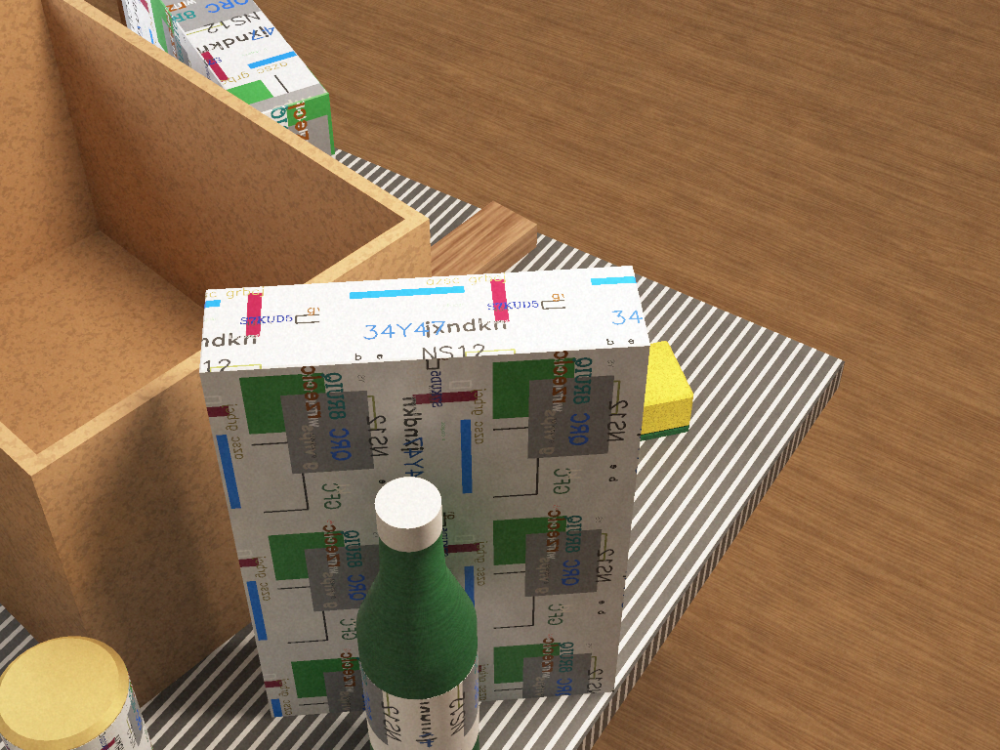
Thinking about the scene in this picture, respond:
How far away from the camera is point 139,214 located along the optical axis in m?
1.07

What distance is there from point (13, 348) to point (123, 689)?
1.348 ft

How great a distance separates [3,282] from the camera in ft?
3.59

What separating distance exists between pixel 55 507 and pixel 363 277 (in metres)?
0.20

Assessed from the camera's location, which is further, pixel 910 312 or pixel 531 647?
pixel 910 312

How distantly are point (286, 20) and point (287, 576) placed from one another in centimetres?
236.7

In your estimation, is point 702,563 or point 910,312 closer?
point 702,563

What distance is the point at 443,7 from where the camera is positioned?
2976 mm

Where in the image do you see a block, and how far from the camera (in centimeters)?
[484,243], 109.5 centimeters

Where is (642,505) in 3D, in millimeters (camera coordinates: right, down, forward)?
(93, 85, 950)

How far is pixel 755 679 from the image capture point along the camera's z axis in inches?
73.25

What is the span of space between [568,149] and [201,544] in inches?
75.69

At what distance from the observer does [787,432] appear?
99.5 centimetres

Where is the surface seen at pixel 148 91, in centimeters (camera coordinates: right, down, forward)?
(-23.0, -18.6, 95.1)

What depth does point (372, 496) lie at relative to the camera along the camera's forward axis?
70.6cm

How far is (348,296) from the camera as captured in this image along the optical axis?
66.9cm

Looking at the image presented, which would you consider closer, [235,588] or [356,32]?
[235,588]

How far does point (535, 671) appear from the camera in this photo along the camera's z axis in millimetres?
828
